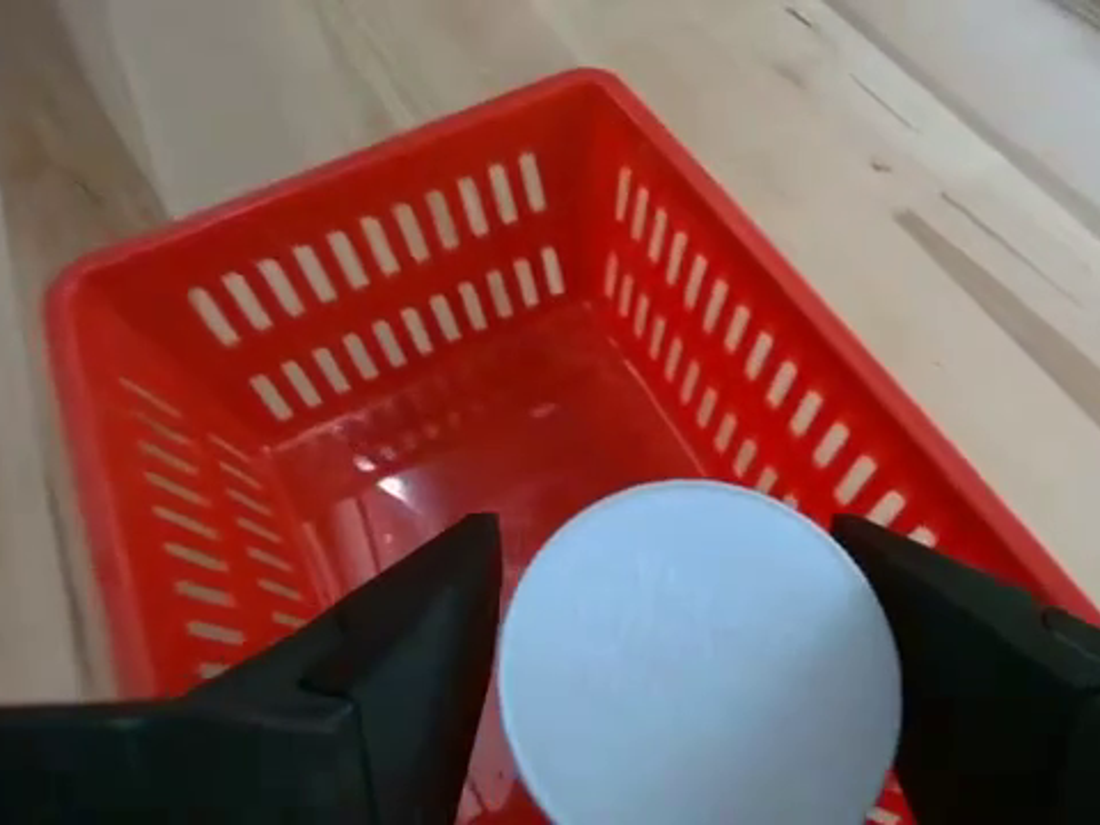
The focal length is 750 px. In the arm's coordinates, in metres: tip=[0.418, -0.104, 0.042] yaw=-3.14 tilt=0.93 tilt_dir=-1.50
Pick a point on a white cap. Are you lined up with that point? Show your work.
White cap: at (700, 686)
Going straight down, the gripper lands at: (676, 542)
Offset right in the picture ≈ 0.002 m
Offset up in the picture ≈ -0.024 m
Picture right, in the arm's axes = (cos(yaw), sin(yaw)) = (cos(-3.14), sin(-3.14)) = (-1.000, -0.002)
Picture up, in the arm's axes = (-sin(yaw), cos(yaw)) = (0.002, -1.000)
Move = offset right × picture right + offset up × picture up = 0.002 × (-1.000, -0.002) + (-0.024) × (0.002, -1.000) = (-0.002, 0.024) m
Target = tip + move = (0.418, -0.104) + (-0.002, 0.024) = (0.416, -0.080) m
Length of the move = √((-0.002)² + 0.024²) = 0.024 m
Lined up (within 0.02 m)? 0.024 ≥ 0.02, so no
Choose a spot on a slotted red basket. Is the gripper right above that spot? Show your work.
Slotted red basket: at (491, 321)
Going straight down, the gripper lands at: (676, 542)
Offset right in the picture ≈ -0.041 m
Offset up in the picture ≈ 0.072 m
Picture right, in the arm's axes = (cos(yaw), sin(yaw)) = (cos(-3.14), sin(-3.14)) = (-1.000, -0.002)
Picture up, in the arm's axes = (-sin(yaw), cos(yaw)) = (0.002, -1.000)
Move = offset right × picture right + offset up × picture up = -0.041 × (-1.000, -0.002) + 0.072 × (0.002, -1.000) = (0.041, -0.072) m
Target = tip + move = (0.418, -0.104) + (0.041, -0.072) = (0.459, -0.176) m
Length of the move = √(0.041² + (-0.072)²) = 0.083 m
Lined up (within 0.02 m)? 0.083 ≥ 0.02, so no
